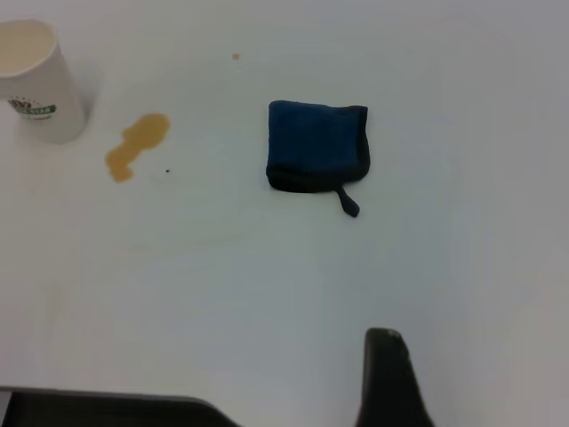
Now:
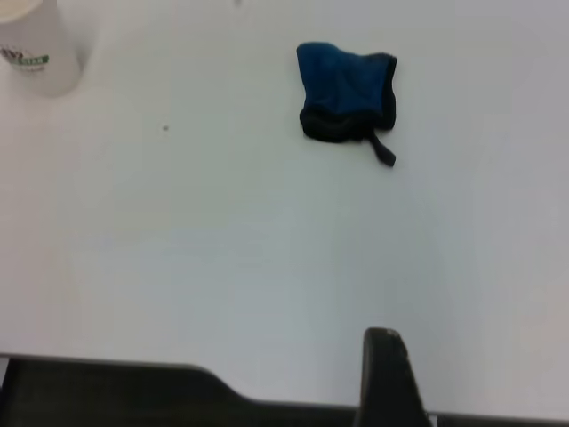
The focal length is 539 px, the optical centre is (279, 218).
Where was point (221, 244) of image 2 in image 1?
[218, 279]
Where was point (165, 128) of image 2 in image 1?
[165, 171]
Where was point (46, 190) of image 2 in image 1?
[51, 231]
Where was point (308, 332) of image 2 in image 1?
[303, 363]
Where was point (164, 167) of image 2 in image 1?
[163, 207]
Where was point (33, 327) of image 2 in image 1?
[35, 363]
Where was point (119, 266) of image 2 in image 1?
[119, 302]
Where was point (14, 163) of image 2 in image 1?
[21, 206]
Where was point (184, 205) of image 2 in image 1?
[182, 242]
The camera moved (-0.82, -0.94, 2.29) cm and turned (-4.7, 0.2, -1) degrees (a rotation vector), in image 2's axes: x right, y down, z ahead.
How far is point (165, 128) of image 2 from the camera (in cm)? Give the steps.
Same point in image 1: (165, 171)
Lens distortion: small
Without the rotation = (165, 171) rotated by (4.7, -0.2, 1) degrees = (163, 124)
Shift in y = 124 - 128 = -4 px, too small to triangulate
Estimated depth ≈ 57.5 cm
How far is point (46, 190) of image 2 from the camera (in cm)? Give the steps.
Same point in image 1: (51, 231)
Lens distortion: small
Without the rotation = (51, 231) rotated by (4.7, -0.2, 1) degrees = (49, 183)
Shift in y = 183 - 190 = -7 px, too small to triangulate
Estimated depth ≈ 54.8 cm
